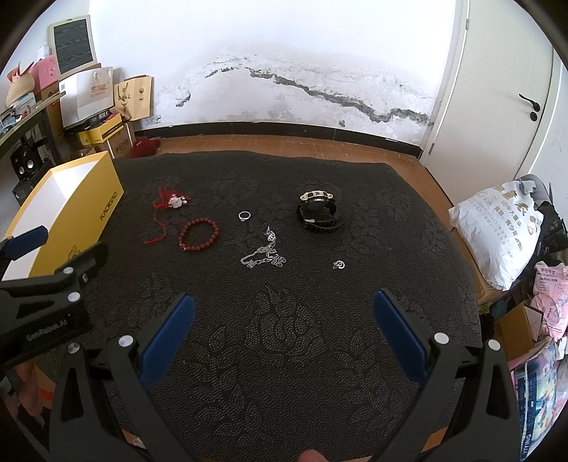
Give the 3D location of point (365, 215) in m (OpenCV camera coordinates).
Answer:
(0.145, -0.032, 0.377)

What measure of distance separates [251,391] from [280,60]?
1621 mm

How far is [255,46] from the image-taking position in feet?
3.40

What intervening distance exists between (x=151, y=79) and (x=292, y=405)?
6.208ft

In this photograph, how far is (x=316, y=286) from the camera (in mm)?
278

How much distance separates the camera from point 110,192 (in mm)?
317

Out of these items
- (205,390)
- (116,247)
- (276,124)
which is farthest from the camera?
(276,124)

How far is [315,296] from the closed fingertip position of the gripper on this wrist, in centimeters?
15.0

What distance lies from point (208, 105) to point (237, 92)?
0.25 m

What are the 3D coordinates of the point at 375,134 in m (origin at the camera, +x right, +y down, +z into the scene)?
(0.716, -0.783, 1.506)

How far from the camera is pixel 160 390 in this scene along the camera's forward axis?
0.17m

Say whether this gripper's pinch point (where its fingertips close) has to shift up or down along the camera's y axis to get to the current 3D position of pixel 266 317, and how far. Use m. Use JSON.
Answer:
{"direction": "down", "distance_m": 0.064}

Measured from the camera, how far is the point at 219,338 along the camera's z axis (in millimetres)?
221

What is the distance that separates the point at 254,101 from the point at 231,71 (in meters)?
0.29

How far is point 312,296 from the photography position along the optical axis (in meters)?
0.27

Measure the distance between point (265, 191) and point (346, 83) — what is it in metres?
1.37

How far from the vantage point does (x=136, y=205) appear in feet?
1.15

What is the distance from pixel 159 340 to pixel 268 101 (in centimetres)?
162.4

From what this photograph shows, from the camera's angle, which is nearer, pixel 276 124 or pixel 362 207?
pixel 362 207

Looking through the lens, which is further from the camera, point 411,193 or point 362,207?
point 411,193

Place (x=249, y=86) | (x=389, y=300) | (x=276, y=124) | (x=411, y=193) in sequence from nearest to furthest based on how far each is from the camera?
(x=389, y=300), (x=411, y=193), (x=249, y=86), (x=276, y=124)

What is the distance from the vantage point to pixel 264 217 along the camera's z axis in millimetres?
353

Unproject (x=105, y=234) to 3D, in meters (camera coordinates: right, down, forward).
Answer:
(-0.331, 0.003, 0.298)

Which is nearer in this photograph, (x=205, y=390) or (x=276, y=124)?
(x=205, y=390)

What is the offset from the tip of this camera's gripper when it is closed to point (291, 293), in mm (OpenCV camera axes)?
(7, 40, 139)

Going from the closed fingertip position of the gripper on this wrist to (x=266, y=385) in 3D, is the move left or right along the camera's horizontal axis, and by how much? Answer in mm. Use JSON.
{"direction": "left", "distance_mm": 22}

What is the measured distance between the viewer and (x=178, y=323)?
8.5 cm
